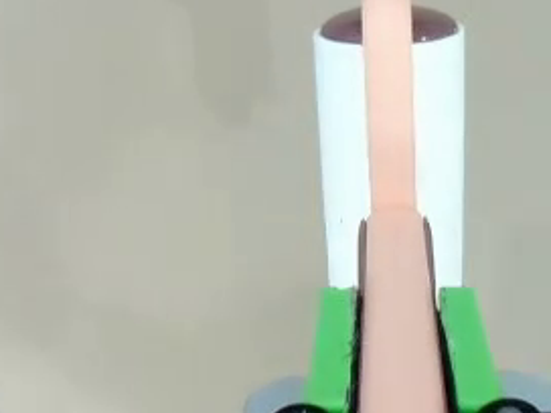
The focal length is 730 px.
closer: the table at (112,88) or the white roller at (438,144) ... white roller
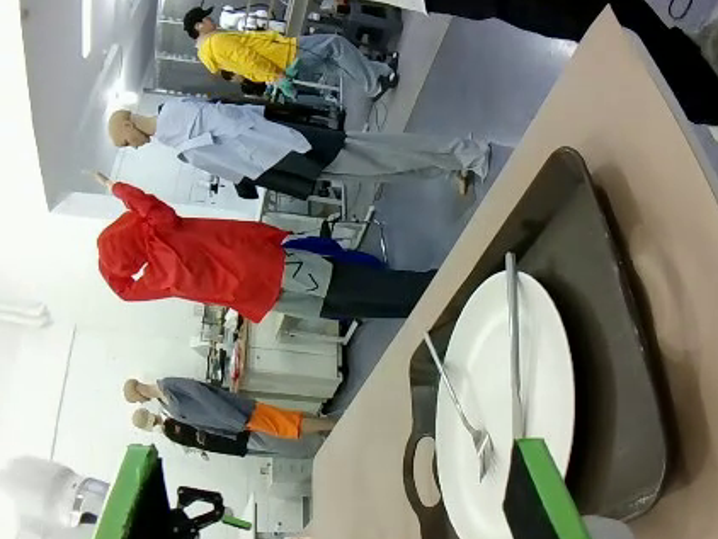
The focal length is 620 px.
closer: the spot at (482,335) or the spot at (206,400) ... spot at (482,335)
